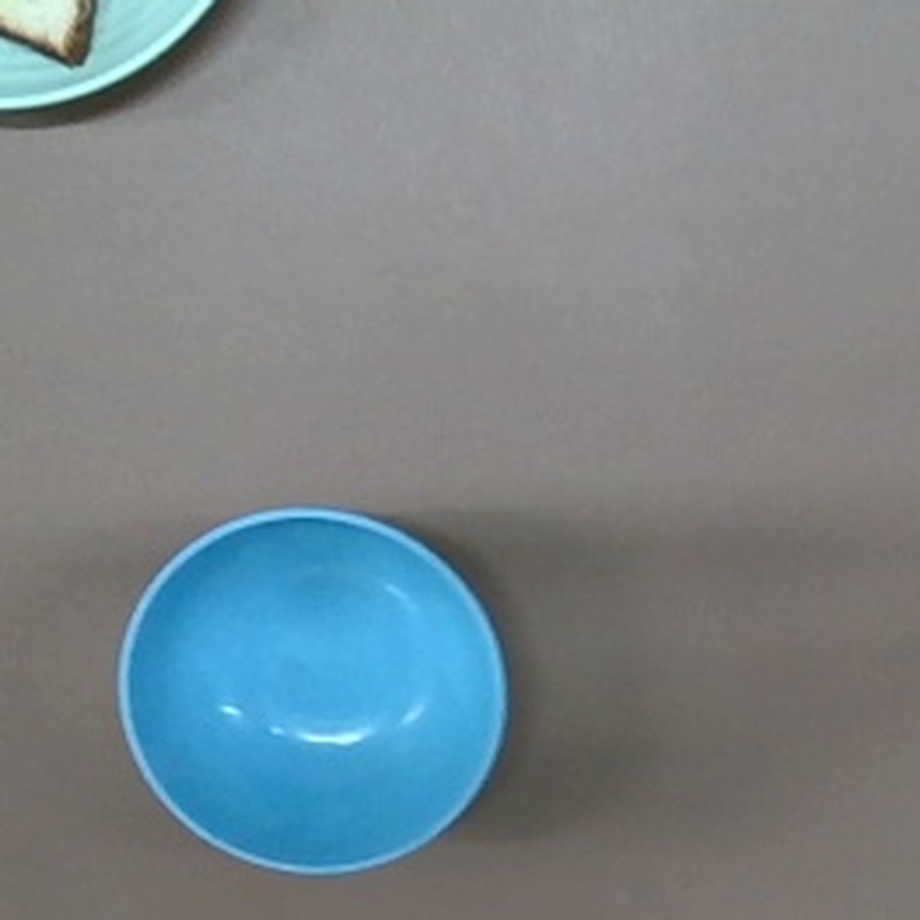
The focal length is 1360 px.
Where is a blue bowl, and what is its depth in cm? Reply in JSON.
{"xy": [313, 662], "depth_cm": 52.4}
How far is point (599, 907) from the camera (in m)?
0.56
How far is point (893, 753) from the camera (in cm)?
53.9
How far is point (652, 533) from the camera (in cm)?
51.3
